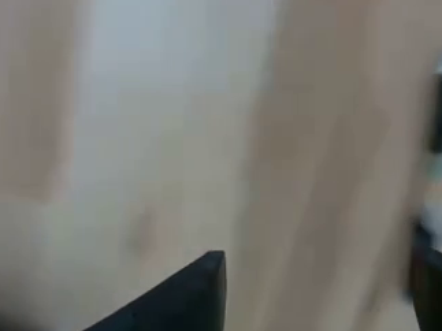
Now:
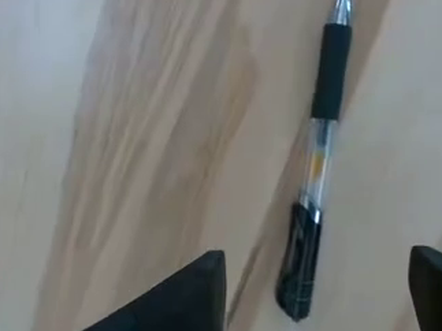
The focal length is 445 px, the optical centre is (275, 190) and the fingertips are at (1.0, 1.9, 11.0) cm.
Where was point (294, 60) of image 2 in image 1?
[413, 107]
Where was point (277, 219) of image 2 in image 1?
[402, 232]
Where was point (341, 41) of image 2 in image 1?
out of view
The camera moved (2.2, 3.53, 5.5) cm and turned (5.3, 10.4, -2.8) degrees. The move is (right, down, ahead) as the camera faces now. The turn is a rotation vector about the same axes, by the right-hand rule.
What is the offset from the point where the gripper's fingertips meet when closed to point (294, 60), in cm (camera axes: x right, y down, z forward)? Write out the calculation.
Same point in image 1: (413, 107)
Lens distortion: small
Corrected for the turn = (413, 107) rotated by (-5.3, -10.4, 2.8) degrees = (330, 156)
Parallax in y = 156 − 60 = 96 px
Pixels from centre = 156 − 190 = -34 px
Depth = (focal length × move down − pixels from centre × move ahead) ÷ parallax = (445 × 3.53 − (-34) × 5.5) ÷ 96 = (1570.85 − (-187)) ÷ 96 = 1757.85 ÷ 96 = 18.3 cm
Right of the camera = (x − centre x) × depth ÷ focal length = (294 − 275) × 18.3 ÷ 445 = 0.8 cm
Down from the camera = (y − centre y) × depth ÷ focal length = (60 − 190) × 18.3 ÷ 445 = -5.3 cm
From the fingertips = (right, down, depth) − fingertips = (0.8, -5.3, 18.3) − (1.0, 1.9, 11.0) = (-0.2, -7.2, 7.3) cm
Would closing now pinch that exact spot? no
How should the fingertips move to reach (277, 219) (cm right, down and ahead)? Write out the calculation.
Same point in image 1: (402, 232)
Lens distortion: small
Corrected for the turn = (402, 232) rotated by (-5.3, -10.4, 2.8) degrees = (316, 276)
Parallax in y = 276 − 219 = 57 px
Pixels from centre = 276 − 190 = 86 px
Depth = (focal length × move down − pixels from centre × move ahead) ÷ parallax = (445 × 3.53 − 86 × 5.5) ÷ 57 = (1570.85 − 473) ÷ 57 = 1097.85 ÷ 57 = 19.3 cm
Right of the camera = (x − centre x) × depth ÷ focal length = (277 − 275) × 19.3 ÷ 445 = 0.1 cm
Down from the camera = (y − centre y) × depth ÷ focal length = (219 − 190) × 19.3 ÷ 445 = 1.3 cm
From the fingertips = (right, down, depth) − fingertips = (0.1, 1.3, 19.3) − (1.0, 1.9, 11.0) = (-0.9, -0.6, 8.3) cm
Would closing now pinch that exact spot? no
